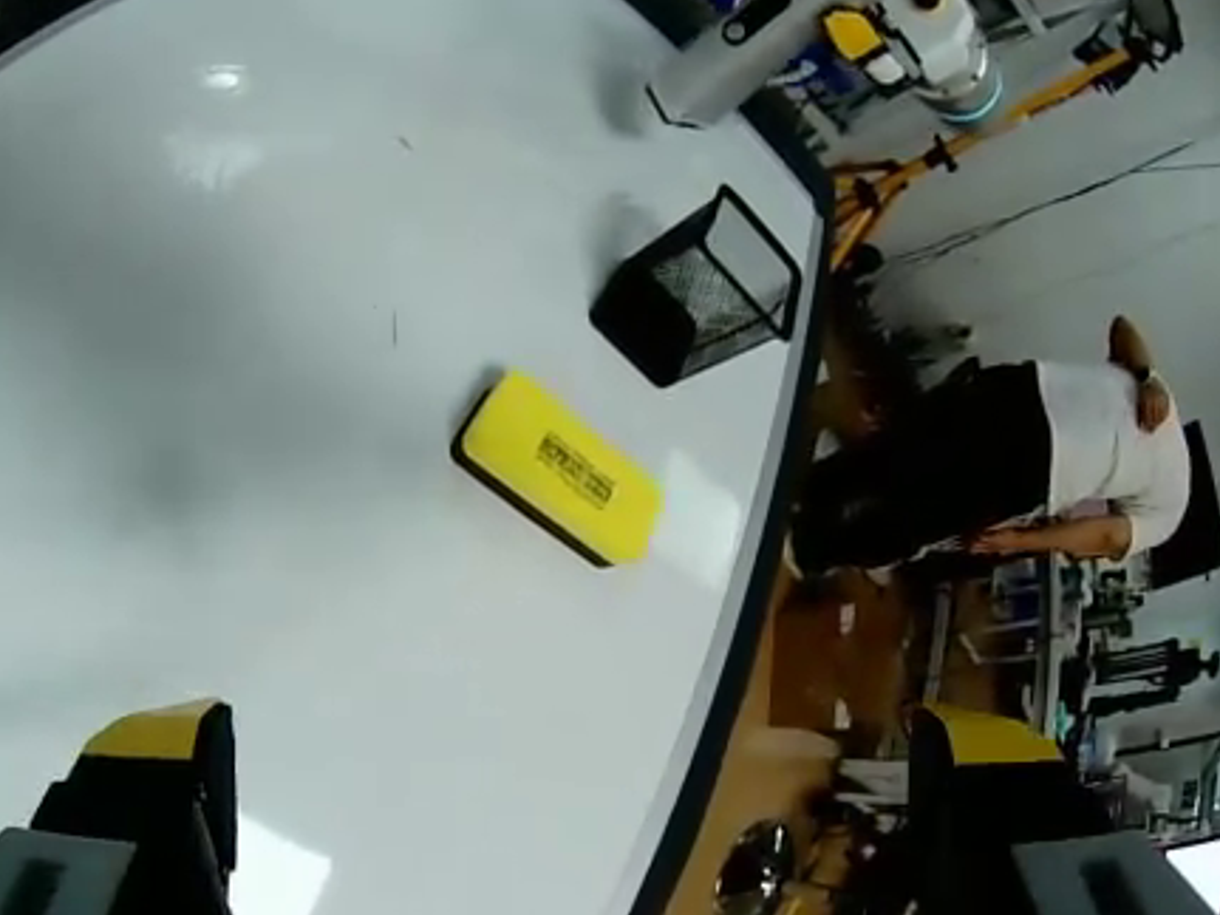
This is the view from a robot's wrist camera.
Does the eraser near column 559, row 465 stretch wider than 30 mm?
yes
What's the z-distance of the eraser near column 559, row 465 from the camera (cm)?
roughly 28.9 cm
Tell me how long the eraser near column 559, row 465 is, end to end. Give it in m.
roughly 0.112 m
